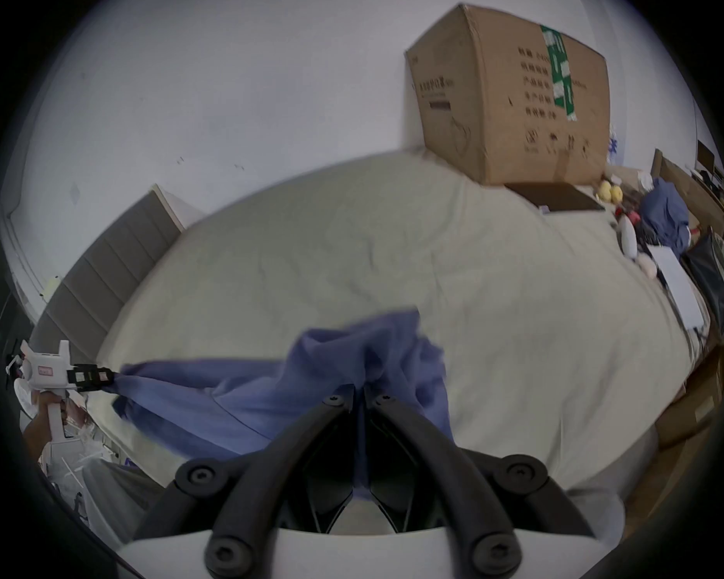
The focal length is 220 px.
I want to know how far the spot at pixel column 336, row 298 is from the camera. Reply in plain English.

Relative to the camera, the spot at pixel column 336, row 298 sits at a depth of 31 cm.

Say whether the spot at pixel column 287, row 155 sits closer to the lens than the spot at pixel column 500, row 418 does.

No.

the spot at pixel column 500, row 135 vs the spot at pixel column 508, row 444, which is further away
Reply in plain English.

Comparing the spot at pixel column 508, row 444 and the spot at pixel column 500, row 135, the more distant object is the spot at pixel column 500, row 135.

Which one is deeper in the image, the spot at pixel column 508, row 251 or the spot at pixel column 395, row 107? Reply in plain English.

Given the spot at pixel column 395, row 107 and the spot at pixel column 508, row 251, the farther one from the lens is the spot at pixel column 395, row 107.

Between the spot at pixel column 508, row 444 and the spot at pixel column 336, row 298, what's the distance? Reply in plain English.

Straight-line distance, the spot at pixel column 508, row 444 to the spot at pixel column 336, row 298: 28 cm.

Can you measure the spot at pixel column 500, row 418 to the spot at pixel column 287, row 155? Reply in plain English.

distance from the spot at pixel column 500, row 418 to the spot at pixel column 287, row 155 is roughly 117 cm

